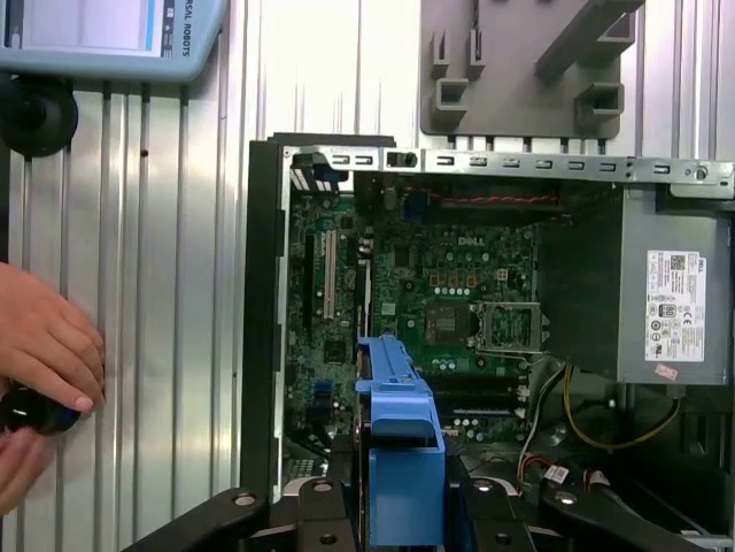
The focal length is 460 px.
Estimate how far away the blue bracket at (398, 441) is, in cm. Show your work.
True size ≈ 2.0 cm
Opposite edges: (371, 444), (441, 438)
Size in the image = sqrt((441 - 371)^2 + (444 - 438)^2) = 70 px
Depth = focal length * true size / size in the image = 460 * 2.0 / 70 = 13.1 cm
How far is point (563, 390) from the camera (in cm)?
43.9
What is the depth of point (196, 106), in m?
0.472
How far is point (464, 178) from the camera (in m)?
0.308
